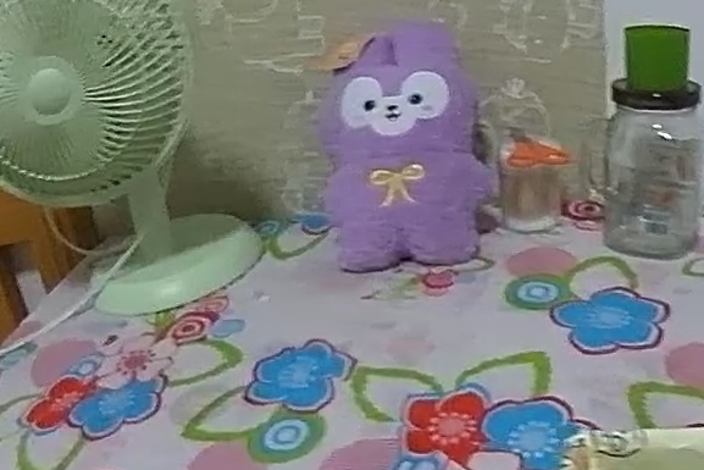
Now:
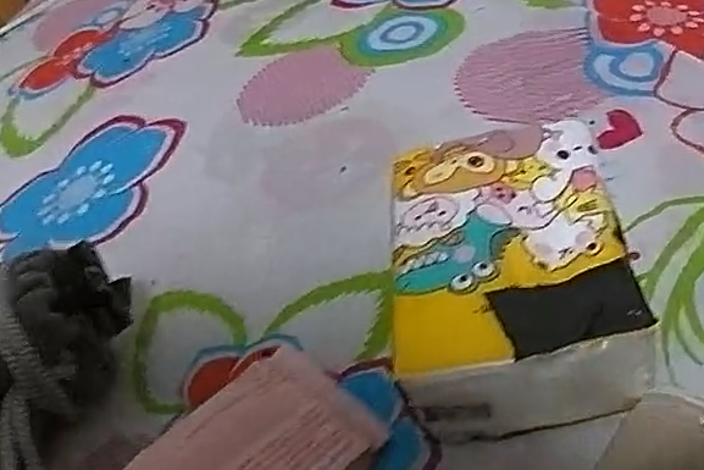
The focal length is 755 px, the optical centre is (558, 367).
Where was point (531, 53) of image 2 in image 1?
[361, 459]
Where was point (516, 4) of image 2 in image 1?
[358, 415]
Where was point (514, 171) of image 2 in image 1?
out of view
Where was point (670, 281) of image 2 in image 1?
out of view
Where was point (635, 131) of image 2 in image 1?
out of view
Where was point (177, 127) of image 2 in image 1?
out of view
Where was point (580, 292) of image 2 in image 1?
out of view
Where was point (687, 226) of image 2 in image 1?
out of view
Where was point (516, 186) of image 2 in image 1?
out of view
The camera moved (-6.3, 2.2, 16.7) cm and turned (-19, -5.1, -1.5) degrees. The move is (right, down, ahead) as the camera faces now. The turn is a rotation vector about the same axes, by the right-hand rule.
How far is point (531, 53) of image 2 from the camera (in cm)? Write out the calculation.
In image 1: (361, 459)
Lens distortion: too large to triangulate
Estimated depth: about 25.2 cm
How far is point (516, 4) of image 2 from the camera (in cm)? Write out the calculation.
In image 1: (358, 415)
Lens distortion: too large to triangulate
Estimated depth: about 27.8 cm
